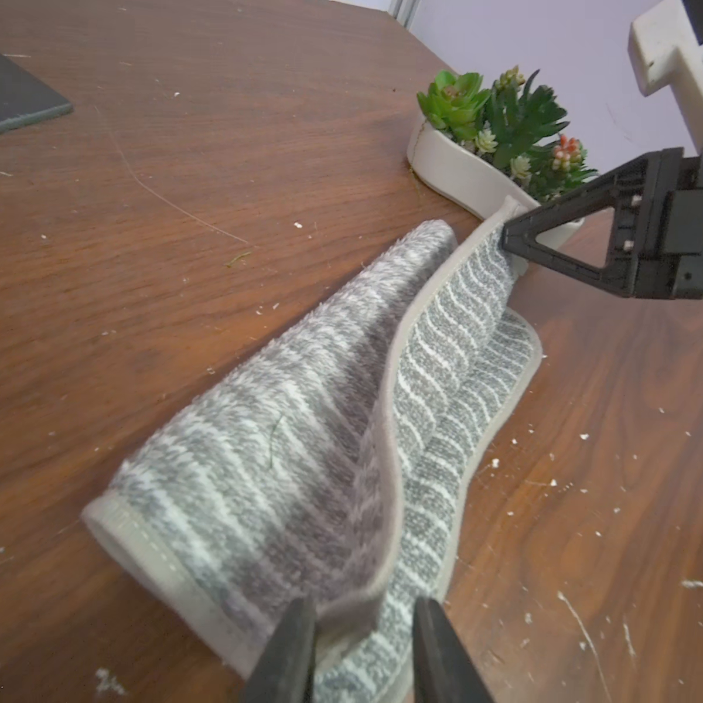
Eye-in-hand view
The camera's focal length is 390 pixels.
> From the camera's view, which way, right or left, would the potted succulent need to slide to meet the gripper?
Left
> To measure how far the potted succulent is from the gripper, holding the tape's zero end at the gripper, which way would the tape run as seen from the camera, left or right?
Right
